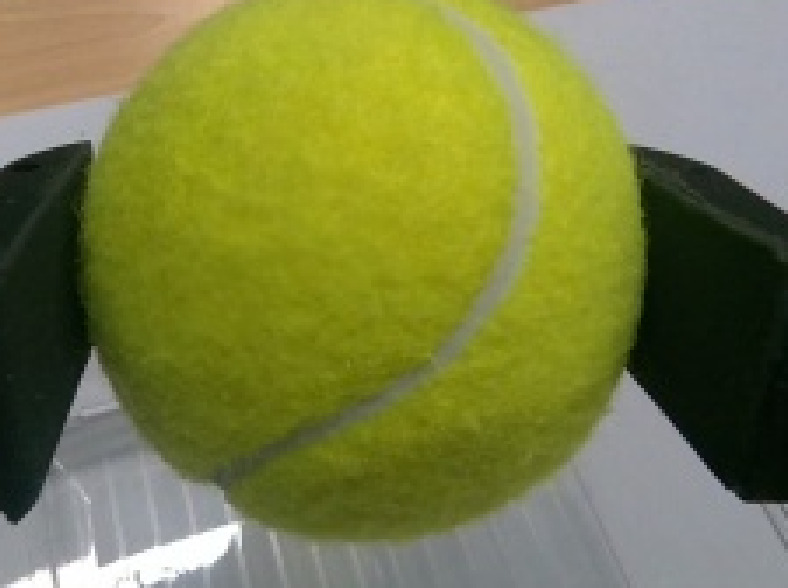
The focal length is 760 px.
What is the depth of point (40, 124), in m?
0.30
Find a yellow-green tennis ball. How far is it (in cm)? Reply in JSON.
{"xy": [365, 253], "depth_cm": 7.7}
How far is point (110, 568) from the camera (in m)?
0.20
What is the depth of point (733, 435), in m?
0.08
